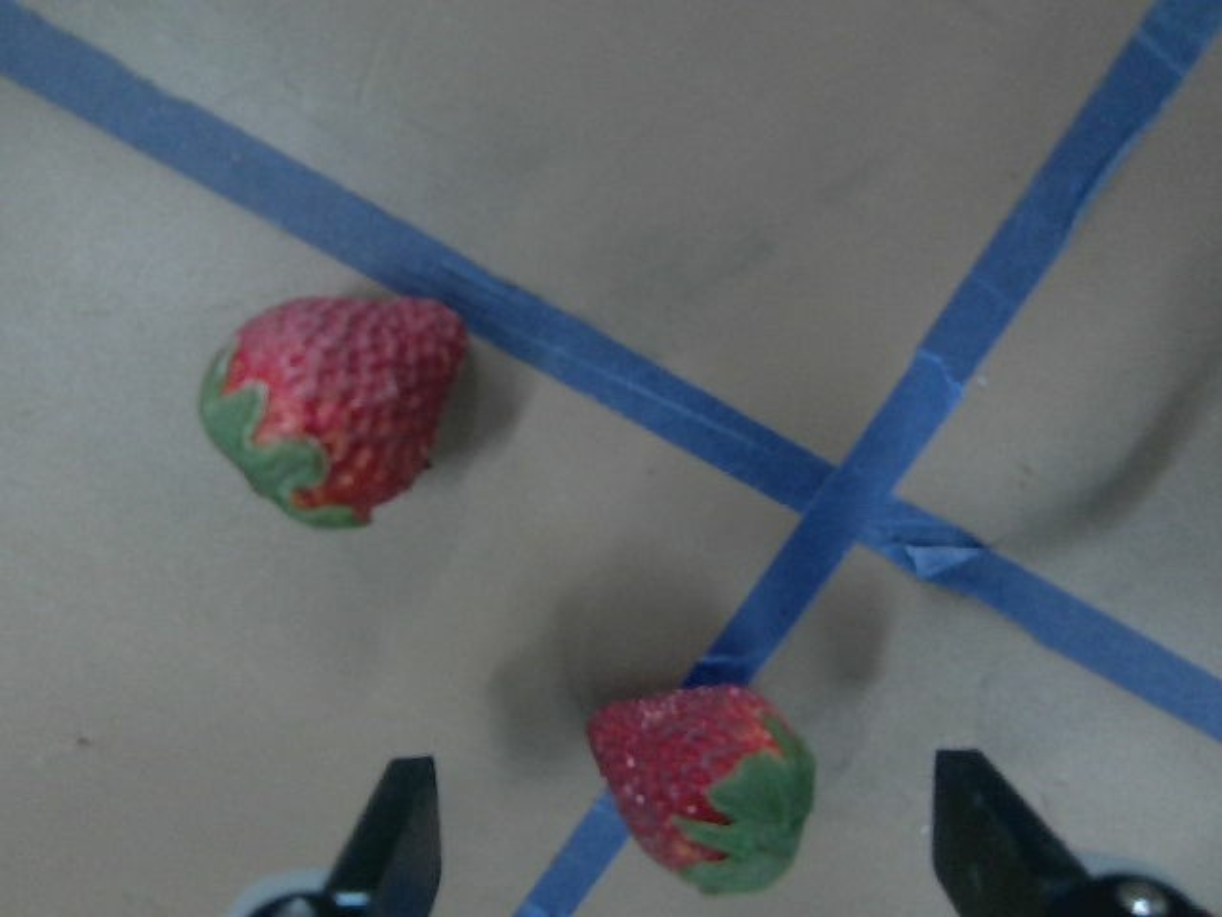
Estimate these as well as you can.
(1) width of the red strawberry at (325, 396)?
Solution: That'd be about 2.9 centimeters.
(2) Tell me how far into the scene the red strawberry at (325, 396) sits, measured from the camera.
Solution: That's 11.1 centimeters.
